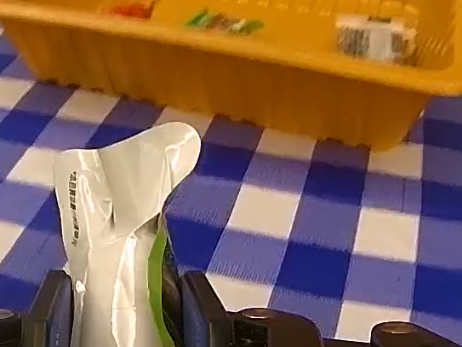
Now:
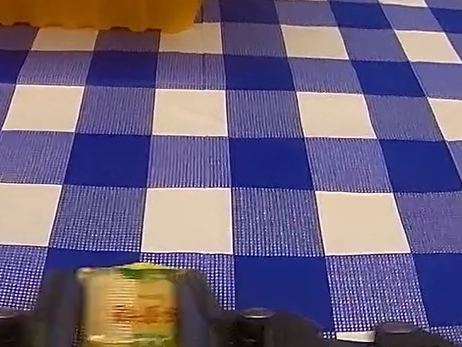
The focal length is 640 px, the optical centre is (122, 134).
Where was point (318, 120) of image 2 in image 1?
out of view
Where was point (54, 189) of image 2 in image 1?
[266, 289]
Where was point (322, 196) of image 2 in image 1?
out of view
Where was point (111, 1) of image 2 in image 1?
[331, 118]
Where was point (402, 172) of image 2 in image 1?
out of view
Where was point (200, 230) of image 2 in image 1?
hidden
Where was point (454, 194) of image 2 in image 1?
out of view
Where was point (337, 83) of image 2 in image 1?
out of view
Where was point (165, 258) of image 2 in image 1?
out of view
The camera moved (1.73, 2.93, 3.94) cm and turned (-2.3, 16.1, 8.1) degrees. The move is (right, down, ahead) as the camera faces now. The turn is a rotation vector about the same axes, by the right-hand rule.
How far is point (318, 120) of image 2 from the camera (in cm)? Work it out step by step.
In image 1: out of view, so can't triangulate
Estimated depth ≈ 23.3 cm
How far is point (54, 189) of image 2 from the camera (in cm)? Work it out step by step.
In image 1: (266, 289)
Lens distortion: too large to triangulate
Estimated depth ≈ 21.1 cm
